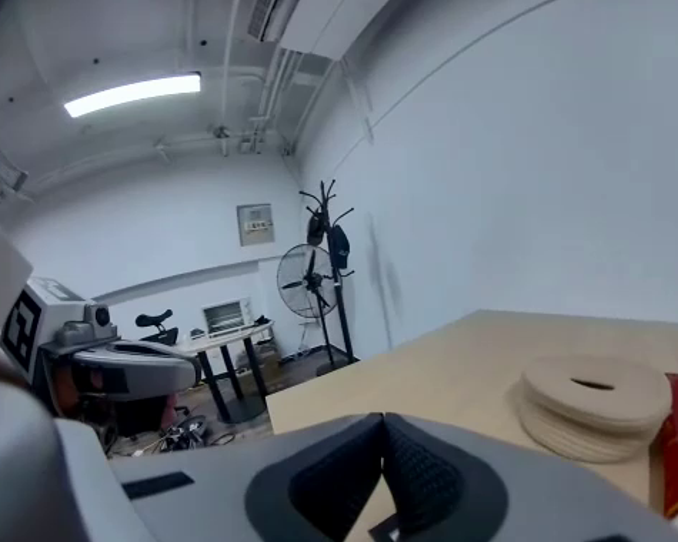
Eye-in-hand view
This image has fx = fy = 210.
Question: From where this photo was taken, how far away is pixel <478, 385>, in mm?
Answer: The camera is 333 millimeters from pixel <478, 385>.

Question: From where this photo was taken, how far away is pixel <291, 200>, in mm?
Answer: The camera is 3082 millimeters from pixel <291, 200>.

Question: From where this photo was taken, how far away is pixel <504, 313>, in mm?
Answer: The camera is 755 millimeters from pixel <504, 313>.

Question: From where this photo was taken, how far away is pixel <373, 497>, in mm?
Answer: The camera is 171 millimeters from pixel <373, 497>.

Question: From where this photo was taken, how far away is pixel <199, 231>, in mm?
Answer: The camera is 2579 millimeters from pixel <199, 231>.

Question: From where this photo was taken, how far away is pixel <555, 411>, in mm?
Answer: The camera is 137 millimeters from pixel <555, 411>.

